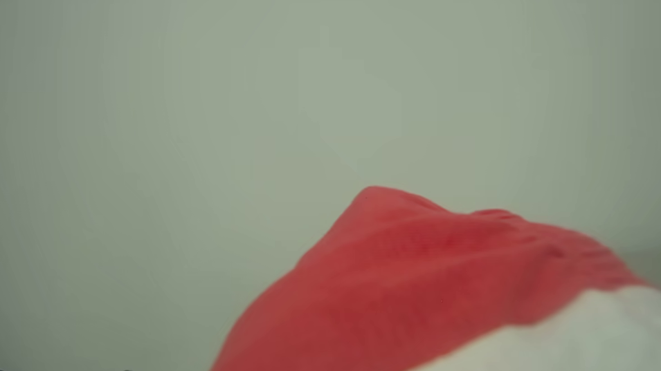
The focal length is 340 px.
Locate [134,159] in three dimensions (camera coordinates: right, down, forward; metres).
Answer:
(-0.383, -0.051, 0.703)

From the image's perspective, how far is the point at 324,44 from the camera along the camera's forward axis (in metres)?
0.64

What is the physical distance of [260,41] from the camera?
2.123ft

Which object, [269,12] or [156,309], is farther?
[156,309]

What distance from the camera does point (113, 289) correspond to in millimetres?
764

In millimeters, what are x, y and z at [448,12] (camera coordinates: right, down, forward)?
(216, -321, 614)

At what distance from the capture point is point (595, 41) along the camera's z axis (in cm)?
60.7

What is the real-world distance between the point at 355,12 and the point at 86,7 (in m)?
0.49

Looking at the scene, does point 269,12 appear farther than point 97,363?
No

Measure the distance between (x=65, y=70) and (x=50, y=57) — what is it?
35 millimetres

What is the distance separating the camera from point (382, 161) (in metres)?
0.68

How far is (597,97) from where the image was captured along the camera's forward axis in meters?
0.63

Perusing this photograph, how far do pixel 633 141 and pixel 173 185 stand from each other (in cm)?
95.2

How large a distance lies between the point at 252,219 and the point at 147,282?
270 mm

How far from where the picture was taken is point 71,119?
692mm

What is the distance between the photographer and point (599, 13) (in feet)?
1.95

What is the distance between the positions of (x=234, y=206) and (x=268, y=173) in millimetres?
98

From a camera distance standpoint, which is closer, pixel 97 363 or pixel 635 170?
pixel 635 170

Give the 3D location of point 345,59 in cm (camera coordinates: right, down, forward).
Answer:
(2.8, -23.8, 64.4)

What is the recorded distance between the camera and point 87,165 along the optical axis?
27.95 inches

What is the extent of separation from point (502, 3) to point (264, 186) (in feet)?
1.88
